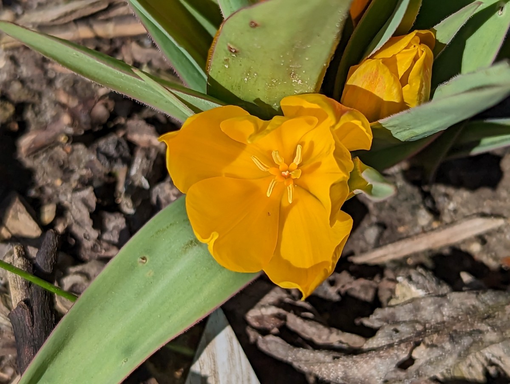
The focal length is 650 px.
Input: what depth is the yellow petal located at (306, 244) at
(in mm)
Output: about 254 mm
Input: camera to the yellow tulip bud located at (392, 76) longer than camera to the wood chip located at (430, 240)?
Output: no
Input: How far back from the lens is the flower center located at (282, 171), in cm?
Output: about 26.1 cm
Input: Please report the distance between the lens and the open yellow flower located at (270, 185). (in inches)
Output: about 10.2 in
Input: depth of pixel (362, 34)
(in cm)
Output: about 25.4 cm
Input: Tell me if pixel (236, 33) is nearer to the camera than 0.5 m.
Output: yes
